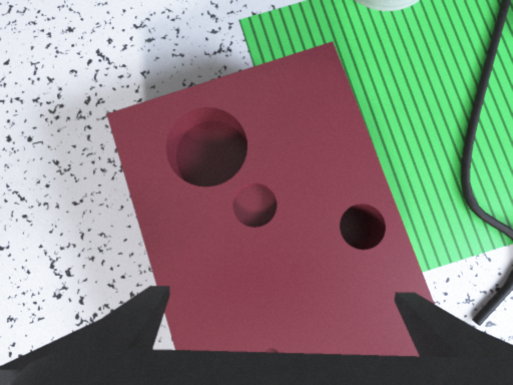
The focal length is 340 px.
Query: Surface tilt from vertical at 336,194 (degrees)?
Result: 90°
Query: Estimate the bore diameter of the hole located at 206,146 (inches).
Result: 2.0 in
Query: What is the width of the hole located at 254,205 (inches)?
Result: 1.0 in
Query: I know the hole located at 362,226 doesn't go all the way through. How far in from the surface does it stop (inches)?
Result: 1.3 in
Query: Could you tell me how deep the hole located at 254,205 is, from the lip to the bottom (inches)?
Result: 0.3 in
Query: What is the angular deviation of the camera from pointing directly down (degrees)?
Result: 7°
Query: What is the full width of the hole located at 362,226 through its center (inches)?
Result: 1.1 in
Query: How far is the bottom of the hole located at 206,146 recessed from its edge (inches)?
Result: 1.0 in
